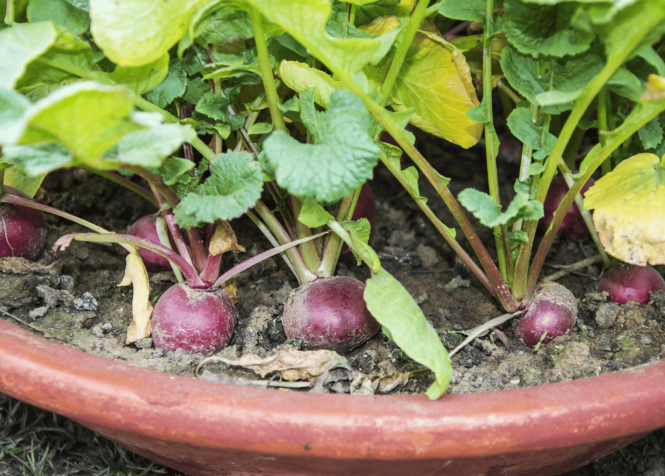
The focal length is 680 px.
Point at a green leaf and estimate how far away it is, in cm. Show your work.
Position in the image: (408, 328)
Edge pixels: (372, 276), (447, 387)
Size in the image = √((447 − 372)² + (387 − 276)²) = 134 px
Physical size ≈ 4.7 cm
Distance from the camera = focal length × physical size ÷ size in the image = 680 × 4.7 ÷ 134 = 23.9 cm
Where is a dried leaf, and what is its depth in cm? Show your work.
Position in the image: (293, 363)
Edge pixels: (221, 360), (349, 364)
Size in the image = √((349 − 221)² + (364 − 360)²) = 128 px
Physical size ≈ 4.9 cm
Distance from the camera = focal length × physical size ÷ size in the image = 680 × 4.9 ÷ 128 = 26.0 cm
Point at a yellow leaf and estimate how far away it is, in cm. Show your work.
Position in the image: (433, 84)
Edge pixels: (386, 17), (473, 144)
Size in the image = √((473 − 386)² + (144 − 17)²) = 154 px
Physical size ≈ 6.7 cm
Distance from the camera = focal length × physical size ÷ size in the image = 680 × 6.7 ÷ 154 = 29.6 cm
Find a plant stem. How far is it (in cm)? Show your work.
Position in the image: (556, 155)
Edge pixels: (513, 292), (656, 15)
Size in the image = √((656 − 513)² + (292 − 15)²) = 312 px
Physical size ≈ 11.5 cm
Distance from the camera = focal length × physical size ÷ size in the image = 680 × 11.5 ÷ 312 = 25.1 cm
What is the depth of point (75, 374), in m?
0.229
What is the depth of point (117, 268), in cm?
34.8
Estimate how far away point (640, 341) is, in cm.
28.1
